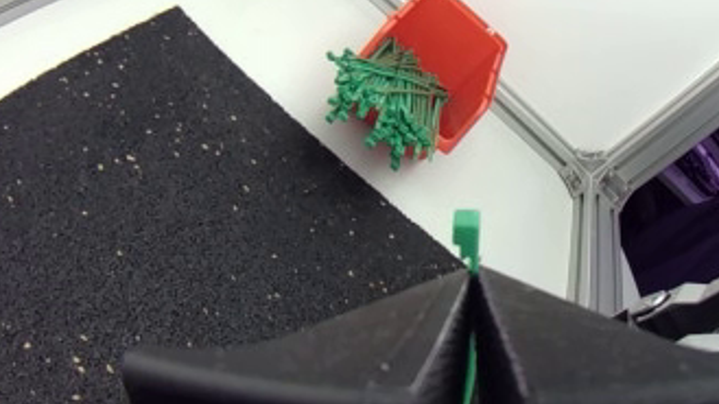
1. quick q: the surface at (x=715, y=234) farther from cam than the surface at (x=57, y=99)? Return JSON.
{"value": true}
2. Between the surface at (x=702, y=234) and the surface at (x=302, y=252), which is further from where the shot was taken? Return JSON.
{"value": "surface at (x=702, y=234)"}
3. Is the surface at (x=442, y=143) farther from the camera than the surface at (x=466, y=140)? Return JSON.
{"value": false}
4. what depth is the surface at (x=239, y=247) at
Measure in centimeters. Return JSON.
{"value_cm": 38.8}
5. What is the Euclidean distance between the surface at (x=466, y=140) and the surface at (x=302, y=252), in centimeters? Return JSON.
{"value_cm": 36.2}
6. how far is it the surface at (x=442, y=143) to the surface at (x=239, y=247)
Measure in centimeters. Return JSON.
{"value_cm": 25.4}
